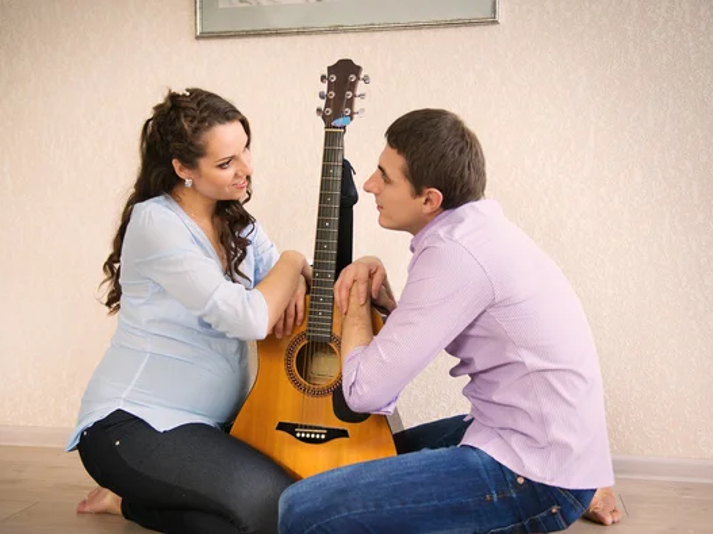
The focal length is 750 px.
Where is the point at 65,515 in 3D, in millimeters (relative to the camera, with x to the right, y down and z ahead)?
(-796, 682, 2043)

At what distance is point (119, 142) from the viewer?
269 centimetres

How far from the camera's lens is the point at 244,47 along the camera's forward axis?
2.57m

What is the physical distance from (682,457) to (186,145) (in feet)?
5.93

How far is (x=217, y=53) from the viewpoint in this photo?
260 centimetres

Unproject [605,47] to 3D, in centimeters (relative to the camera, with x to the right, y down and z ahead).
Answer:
(78, -69, 236)

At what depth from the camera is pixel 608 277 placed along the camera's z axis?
2.40 metres

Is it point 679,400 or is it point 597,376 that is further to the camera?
point 679,400

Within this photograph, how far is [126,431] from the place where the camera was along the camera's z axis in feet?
5.70

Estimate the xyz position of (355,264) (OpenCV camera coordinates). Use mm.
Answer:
(-3, -6, 1639)

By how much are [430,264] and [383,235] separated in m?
1.20

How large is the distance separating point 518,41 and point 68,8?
1.60 metres

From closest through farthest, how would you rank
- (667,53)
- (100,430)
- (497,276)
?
(497,276)
(100,430)
(667,53)

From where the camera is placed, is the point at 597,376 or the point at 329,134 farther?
the point at 329,134

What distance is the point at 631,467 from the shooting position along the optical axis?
2411 mm

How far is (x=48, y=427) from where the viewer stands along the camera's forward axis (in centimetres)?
275

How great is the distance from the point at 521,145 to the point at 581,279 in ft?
1.55

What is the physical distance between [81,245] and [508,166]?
154 centimetres

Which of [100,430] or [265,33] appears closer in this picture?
[100,430]

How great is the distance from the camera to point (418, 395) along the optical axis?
2528 millimetres

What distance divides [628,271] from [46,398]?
2098 millimetres

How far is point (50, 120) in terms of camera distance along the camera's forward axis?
2.72 metres

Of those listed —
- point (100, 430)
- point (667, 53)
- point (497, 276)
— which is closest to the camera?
point (497, 276)
